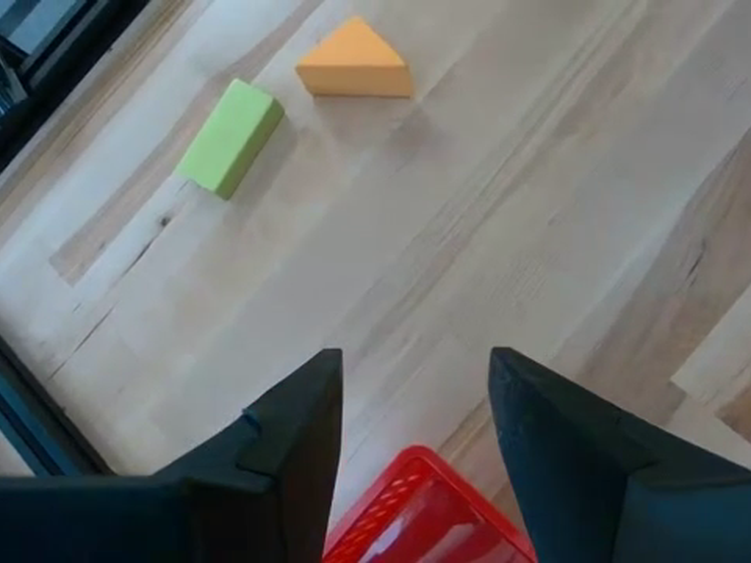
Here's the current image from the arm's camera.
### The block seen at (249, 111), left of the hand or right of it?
Left

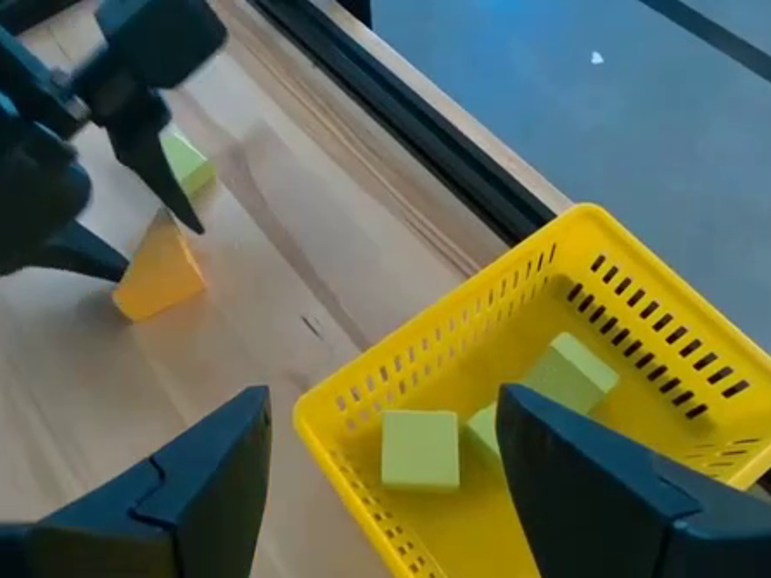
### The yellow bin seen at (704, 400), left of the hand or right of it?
Right

